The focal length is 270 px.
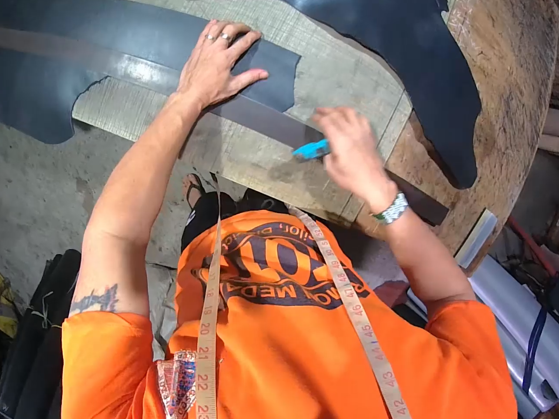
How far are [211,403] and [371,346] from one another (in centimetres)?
13.1

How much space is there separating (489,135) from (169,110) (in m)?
0.746

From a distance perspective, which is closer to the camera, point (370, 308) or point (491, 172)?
point (370, 308)

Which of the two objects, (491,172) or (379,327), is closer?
(379,327)

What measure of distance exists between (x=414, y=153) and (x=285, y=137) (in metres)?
0.292

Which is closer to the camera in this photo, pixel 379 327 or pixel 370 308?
pixel 379 327

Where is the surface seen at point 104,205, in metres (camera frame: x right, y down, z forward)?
(-0.191, -0.003, 0.248)

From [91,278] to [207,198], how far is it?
1178mm

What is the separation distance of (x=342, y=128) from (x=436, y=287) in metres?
0.267

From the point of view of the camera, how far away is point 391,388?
153 millimetres

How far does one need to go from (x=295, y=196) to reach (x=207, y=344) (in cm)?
35.0

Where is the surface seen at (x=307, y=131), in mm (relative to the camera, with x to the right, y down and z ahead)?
(50, -137, 455)

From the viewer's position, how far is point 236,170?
18.39 inches

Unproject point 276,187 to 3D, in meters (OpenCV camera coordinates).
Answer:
(-0.005, -0.041, 0.490)

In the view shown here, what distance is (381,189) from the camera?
0.362m

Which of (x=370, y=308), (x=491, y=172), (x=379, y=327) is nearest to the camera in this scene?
(x=379, y=327)

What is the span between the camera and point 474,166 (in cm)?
55.4

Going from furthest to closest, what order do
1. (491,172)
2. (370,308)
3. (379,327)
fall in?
(491,172) > (370,308) > (379,327)

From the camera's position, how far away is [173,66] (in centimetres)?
38.1

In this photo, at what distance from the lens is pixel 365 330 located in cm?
20.7

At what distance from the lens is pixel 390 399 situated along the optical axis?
5.66 inches

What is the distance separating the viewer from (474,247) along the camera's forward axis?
2.046ft

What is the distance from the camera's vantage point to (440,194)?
57.1 centimetres
